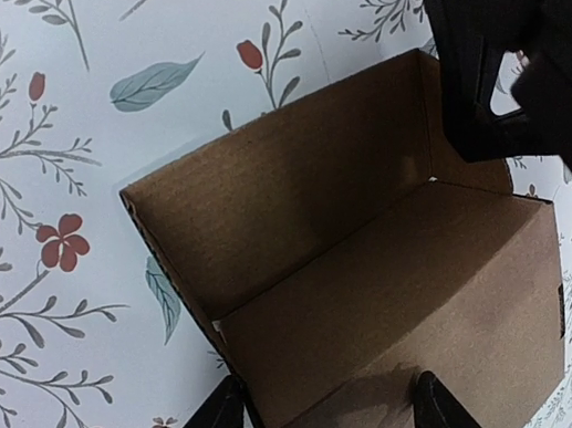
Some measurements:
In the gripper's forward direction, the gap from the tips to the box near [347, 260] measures 40 mm.
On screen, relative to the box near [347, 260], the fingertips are lower.
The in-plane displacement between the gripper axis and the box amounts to 7 mm to the right and 17 mm up.
